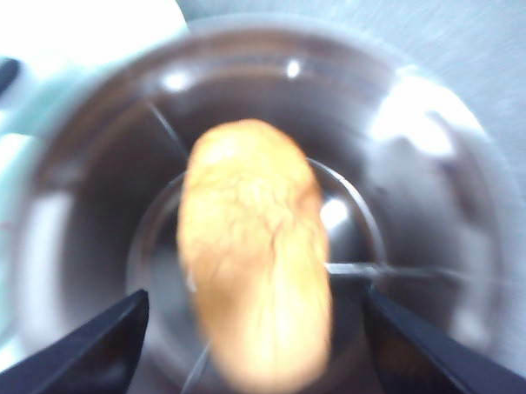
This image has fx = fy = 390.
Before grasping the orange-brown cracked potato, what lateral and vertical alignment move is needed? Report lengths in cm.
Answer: I'd say 0.1 centimetres to the left and 1.3 centimetres up.
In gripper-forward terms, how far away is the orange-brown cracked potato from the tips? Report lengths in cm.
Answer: Something like 0.8 centimetres.
